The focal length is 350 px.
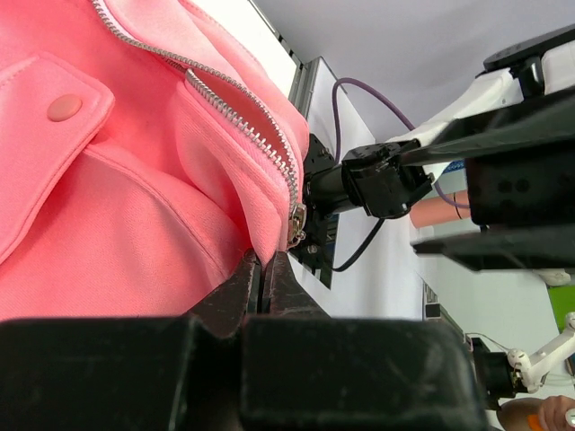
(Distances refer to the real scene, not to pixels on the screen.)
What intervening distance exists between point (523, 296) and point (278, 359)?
2.413 meters

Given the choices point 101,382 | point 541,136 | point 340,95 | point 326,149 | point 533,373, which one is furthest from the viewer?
point 533,373

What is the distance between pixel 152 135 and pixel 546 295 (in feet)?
7.778

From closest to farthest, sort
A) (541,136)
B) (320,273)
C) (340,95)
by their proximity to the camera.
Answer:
(541,136) → (320,273) → (340,95)

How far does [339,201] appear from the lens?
451 millimetres

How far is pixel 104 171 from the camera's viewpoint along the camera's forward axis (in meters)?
0.158

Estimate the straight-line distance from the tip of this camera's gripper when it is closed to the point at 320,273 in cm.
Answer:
33.6

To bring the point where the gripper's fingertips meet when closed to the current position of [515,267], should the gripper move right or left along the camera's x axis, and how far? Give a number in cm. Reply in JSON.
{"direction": "right", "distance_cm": 10.3}

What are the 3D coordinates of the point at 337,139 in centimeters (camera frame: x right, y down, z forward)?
(9.7, -13.6, 60.5)

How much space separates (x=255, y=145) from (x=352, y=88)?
60.9 centimetres

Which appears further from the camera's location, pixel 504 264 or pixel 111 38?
pixel 111 38

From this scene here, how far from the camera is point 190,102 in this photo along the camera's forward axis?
143 mm

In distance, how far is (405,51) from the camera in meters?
0.599

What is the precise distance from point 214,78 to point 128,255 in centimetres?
8.6

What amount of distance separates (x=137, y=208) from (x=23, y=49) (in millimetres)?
108

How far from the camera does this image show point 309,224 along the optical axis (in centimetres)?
45.9

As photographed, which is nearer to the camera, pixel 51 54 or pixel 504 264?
pixel 504 264

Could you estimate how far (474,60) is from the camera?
58.9cm

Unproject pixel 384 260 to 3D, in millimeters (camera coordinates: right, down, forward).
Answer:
(197, 79, 666)

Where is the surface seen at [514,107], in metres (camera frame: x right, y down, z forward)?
(0.119, -0.057, 0.178)

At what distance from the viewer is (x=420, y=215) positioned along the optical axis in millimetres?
833

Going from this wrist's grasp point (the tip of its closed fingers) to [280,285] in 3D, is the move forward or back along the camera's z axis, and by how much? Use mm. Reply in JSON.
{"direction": "back", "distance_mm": 48}

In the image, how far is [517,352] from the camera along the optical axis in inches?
34.95

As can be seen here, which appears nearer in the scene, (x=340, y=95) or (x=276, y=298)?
(x=276, y=298)

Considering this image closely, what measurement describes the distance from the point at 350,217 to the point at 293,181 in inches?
18.35

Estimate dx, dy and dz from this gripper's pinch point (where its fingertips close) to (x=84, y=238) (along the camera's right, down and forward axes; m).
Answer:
(-0.086, -0.008, 0.014)

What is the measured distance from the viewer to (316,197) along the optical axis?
1.518 feet
